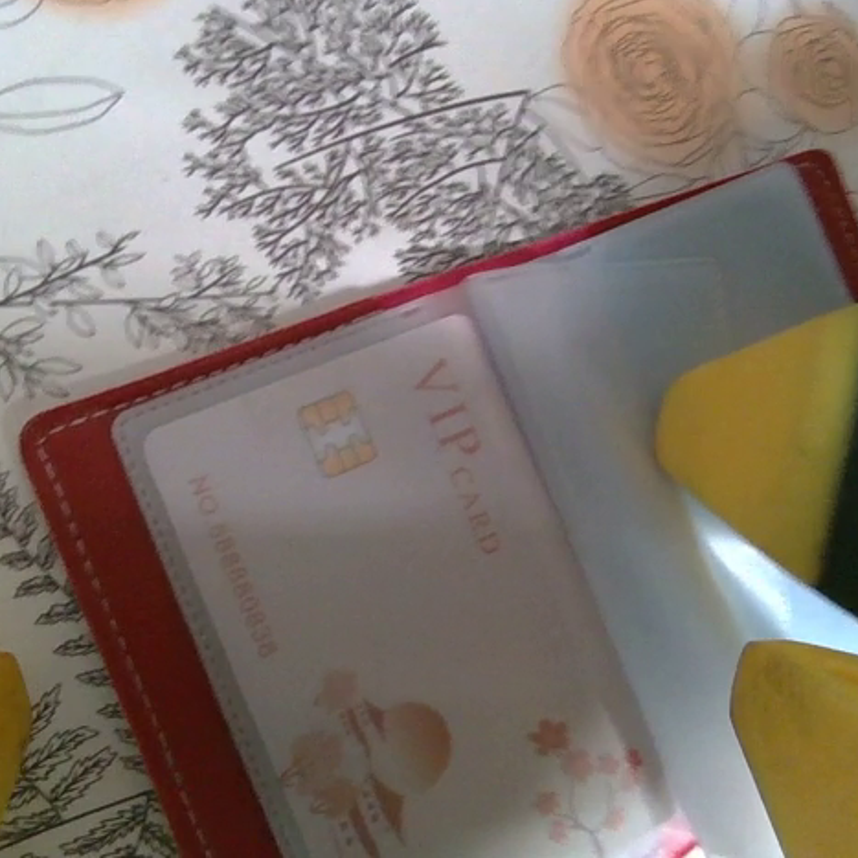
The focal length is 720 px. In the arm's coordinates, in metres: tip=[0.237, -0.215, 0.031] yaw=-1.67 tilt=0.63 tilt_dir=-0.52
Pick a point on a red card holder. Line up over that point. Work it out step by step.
Red card holder: at (87, 530)
Spot straight below the gripper: (359, 663)
Error right in the image ≈ -0.038 m
Error up in the image ≈ 0.020 m
Image right, in the arm's axes = (cos(yaw), sin(yaw)) = (cos(-1.67), sin(-1.67)) = (-0.099, -0.995)
Image up, in the arm's axes = (-sin(yaw), cos(yaw)) = (0.995, -0.099)
Move = error right · image right + error up · image up = -0.038 · (-0.099, -0.995) + 0.020 · (0.995, -0.099) = (0.024, 0.036) m
New position = tip + move = (0.237, -0.215) + (0.024, 0.036) = (0.261, -0.179) m
Distance to move = √(0.024² + 0.036²) = 0.043 m
Lined up before moving (within 0.02 m)? 0.043 ≥ 0.02, so no
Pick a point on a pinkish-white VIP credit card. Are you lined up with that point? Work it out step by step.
Pinkish-white VIP credit card: at (344, 585)
Spot straight below the gripper: (359, 663)
Error right in the image ≈ -0.002 m
Error up in the image ≈ 0.012 m
Image right, in the arm's axes = (cos(yaw), sin(yaw)) = (cos(-1.67), sin(-1.67)) = (-0.099, -0.995)
Image up, in the arm's axes = (-sin(yaw), cos(yaw)) = (0.995, -0.099)
Move = error right · image right + error up · image up = -0.002 · (-0.099, -0.995) + 0.012 · (0.995, -0.099) = (0.012, 0.001) m
New position = tip + move = (0.237, -0.215) + (0.012, 0.001) = (0.249, -0.214) m
Distance to move = √(0.012² + 0.001²) = 0.012 m
Lined up (within 0.02 m)? 0.012 < 0.02, so yes
